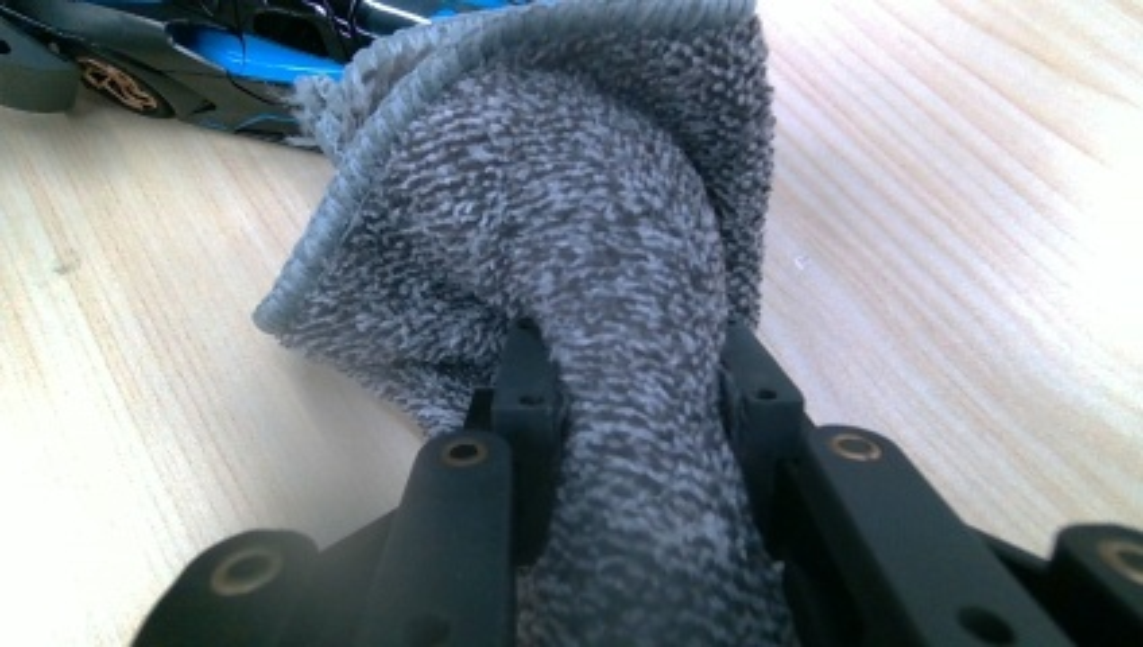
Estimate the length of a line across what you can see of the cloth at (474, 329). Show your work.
Physical size: about 8.2 cm
Edges: (276, 337), (756, 320)
Size in the image = sqrt((756 - 276)^2 + (337 - 320)^2) = 480 px
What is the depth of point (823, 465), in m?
0.065
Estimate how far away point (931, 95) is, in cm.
14.6
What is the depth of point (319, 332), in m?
0.091
